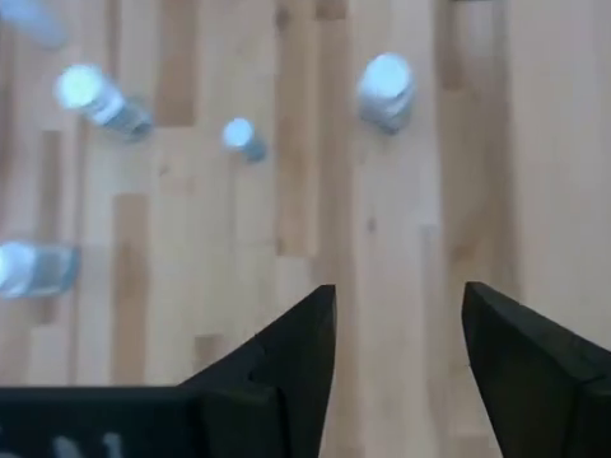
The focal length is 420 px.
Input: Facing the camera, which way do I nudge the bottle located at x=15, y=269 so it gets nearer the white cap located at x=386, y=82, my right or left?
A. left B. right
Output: A
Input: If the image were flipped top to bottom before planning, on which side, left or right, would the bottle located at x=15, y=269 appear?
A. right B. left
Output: B
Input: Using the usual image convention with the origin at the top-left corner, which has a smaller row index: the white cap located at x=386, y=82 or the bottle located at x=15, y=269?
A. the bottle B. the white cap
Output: B
